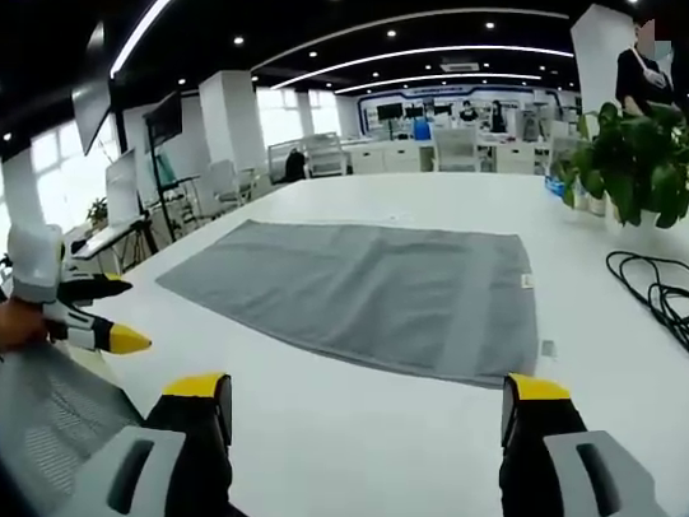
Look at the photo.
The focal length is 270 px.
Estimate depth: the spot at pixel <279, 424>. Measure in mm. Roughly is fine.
The range from the camera to the spot at pixel <279, 424> is 200 mm.
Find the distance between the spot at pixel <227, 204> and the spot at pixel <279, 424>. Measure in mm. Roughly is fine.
The estimated distance from the spot at pixel <279, 424> to the spot at pixel <227, 204> is 3496 mm.
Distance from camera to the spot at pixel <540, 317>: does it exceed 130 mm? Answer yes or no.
Yes.
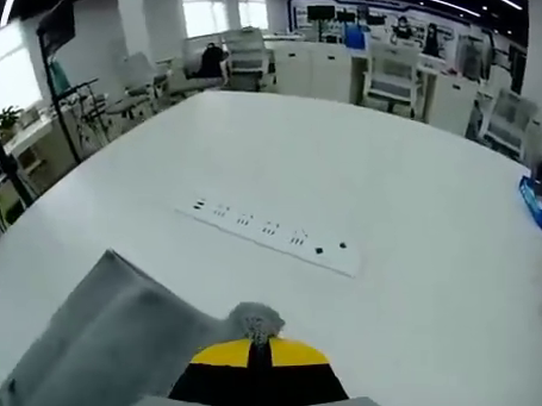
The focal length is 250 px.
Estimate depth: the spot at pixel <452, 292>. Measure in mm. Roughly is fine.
The range from the camera to the spot at pixel <452, 292> is 248 mm.
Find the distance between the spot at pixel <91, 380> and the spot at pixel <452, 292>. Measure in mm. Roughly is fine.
The estimated distance from the spot at pixel <452, 292> to the spot at pixel <91, 380> is 453 mm.
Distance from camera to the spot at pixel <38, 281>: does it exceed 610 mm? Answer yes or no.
No.
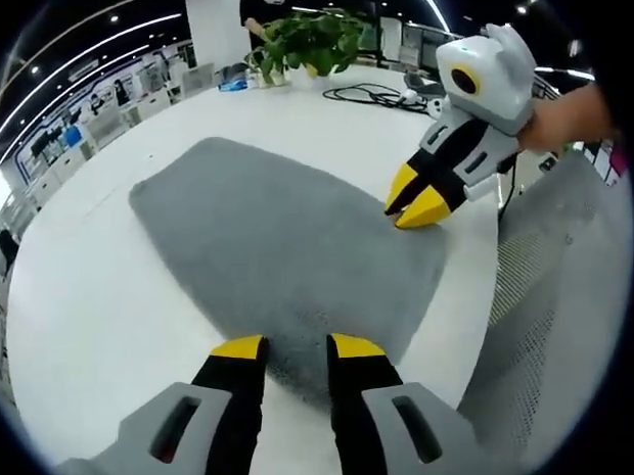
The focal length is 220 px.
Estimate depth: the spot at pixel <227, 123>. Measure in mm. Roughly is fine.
The range from the camera to the spot at pixel <227, 123> is 415 mm.
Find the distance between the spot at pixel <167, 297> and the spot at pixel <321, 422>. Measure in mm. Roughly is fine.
The estimated distance from the spot at pixel <321, 422> to the spot at pixel <167, 297> is 162 mm.
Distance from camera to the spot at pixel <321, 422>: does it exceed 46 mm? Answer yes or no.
Yes.
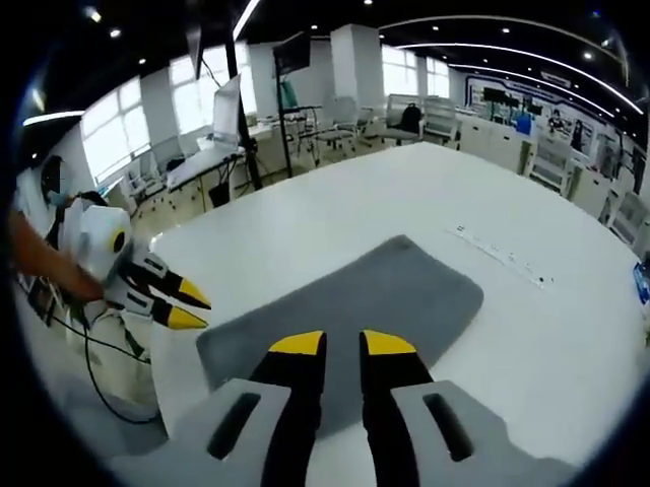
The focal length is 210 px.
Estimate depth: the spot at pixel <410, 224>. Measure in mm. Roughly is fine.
The range from the camera to the spot at pixel <410, 224> is 406 mm.
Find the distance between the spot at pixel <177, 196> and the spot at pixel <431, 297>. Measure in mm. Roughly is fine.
The estimated distance from the spot at pixel <431, 297> to the spot at pixel <177, 196> is 4097 mm.
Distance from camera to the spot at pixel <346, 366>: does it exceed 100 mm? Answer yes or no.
Yes.
